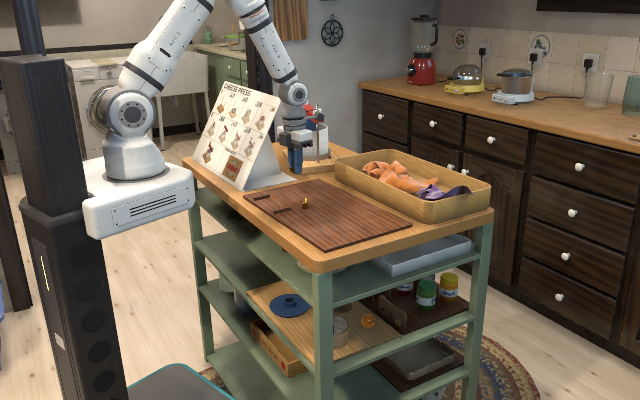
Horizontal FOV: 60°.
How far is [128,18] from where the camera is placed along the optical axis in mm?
5398

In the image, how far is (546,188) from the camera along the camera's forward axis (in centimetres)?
234.7

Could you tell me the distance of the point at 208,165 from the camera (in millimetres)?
1885

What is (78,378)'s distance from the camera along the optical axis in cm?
136.3

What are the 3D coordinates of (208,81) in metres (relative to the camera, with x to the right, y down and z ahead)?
(-1.139, -1.211, 5.699)

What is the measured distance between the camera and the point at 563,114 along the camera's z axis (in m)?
2.420

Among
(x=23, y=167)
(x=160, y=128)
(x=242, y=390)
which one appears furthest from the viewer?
(x=160, y=128)

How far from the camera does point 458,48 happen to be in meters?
3.403

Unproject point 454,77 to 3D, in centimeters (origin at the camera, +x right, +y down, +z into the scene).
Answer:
(68.3, -62.2, 283.4)

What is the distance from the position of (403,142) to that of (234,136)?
1.511 m

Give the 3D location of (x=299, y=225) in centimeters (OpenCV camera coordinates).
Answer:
(-5.2, 6.4, 140.8)

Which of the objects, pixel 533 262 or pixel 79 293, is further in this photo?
pixel 533 262

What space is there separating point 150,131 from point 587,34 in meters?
3.867

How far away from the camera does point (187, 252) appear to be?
3296 mm

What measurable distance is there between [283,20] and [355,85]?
0.619 metres

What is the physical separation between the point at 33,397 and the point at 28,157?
133.8 cm

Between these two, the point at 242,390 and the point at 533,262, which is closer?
the point at 242,390

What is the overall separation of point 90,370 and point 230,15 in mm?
5132

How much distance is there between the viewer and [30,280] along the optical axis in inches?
118.56

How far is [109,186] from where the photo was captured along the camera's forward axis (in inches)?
52.34

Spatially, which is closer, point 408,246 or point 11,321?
point 408,246

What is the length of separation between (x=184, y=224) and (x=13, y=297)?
119.8cm

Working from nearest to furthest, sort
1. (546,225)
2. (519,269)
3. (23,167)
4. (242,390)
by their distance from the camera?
1. (23,167)
2. (242,390)
3. (546,225)
4. (519,269)
